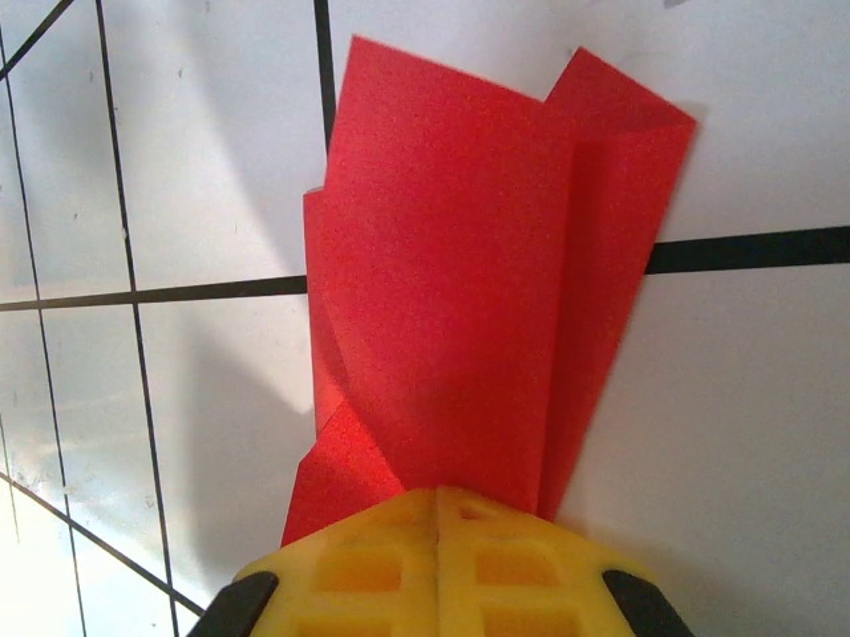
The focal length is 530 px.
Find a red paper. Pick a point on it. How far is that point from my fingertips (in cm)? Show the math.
Where the fingertips would meet: at (436, 517), depth ~ 9.3 cm
Red paper: at (482, 222), depth ~ 8.0 cm
Forward = object depth - fingertip depth = 8.0 - 9.3 = -1.3 cm
Right of the fingertips ~ 0.7 cm
Down from the fingertips ~ -5.0 cm
Total distance = sqrt(forward**2 + right**2 + down**2) = sqrt((-1.3)**2 + 0.7**2 + (-5.0)**2) = 5.2 cm
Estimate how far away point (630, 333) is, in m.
0.071
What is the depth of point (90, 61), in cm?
16.7
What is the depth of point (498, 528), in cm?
7.4
